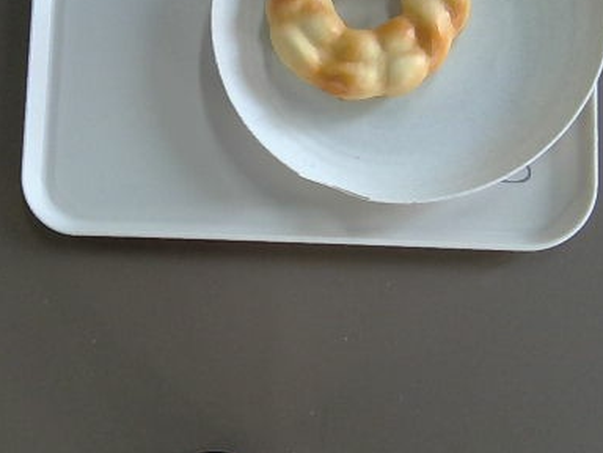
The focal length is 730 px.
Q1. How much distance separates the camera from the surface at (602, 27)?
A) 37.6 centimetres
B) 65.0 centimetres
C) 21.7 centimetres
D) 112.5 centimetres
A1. A

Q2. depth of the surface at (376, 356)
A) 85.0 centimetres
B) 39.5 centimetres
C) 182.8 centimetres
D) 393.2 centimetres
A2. B

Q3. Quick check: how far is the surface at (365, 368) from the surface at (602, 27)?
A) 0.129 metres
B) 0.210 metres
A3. B

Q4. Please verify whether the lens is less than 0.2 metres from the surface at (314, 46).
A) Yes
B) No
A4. B

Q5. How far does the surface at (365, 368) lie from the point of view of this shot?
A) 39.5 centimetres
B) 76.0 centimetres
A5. A

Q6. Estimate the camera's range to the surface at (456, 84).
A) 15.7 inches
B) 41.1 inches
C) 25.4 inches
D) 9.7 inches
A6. A

